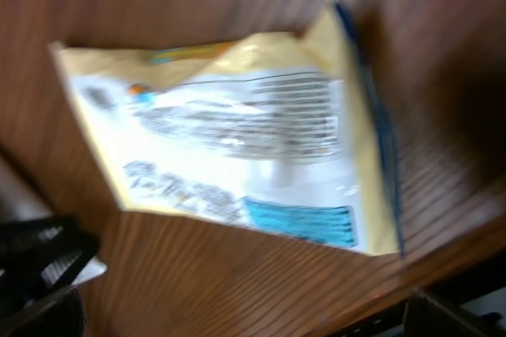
Query: lateral delta fingertips to the packet near (228, 127)
[mm] Roughly is fine. Leave out the unit. Positive means left.
Result: +8
Query: How far does the camera sit from the packet near (228, 127) (mm)? Roughly is fine. Leave out the unit.
Result: 171
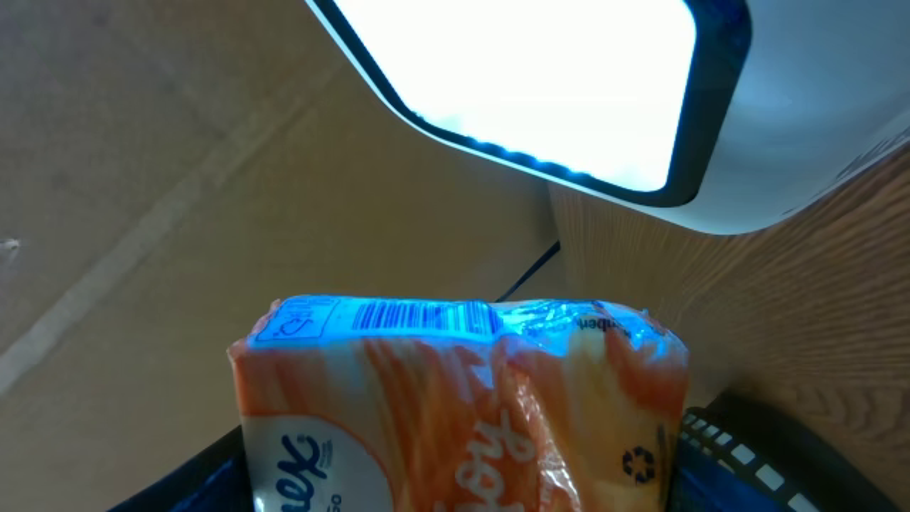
Query: How far does the camera sit from the orange-and-white tissue pack (mm)? Roughly is fine. Leave out the unit.
Result: 67
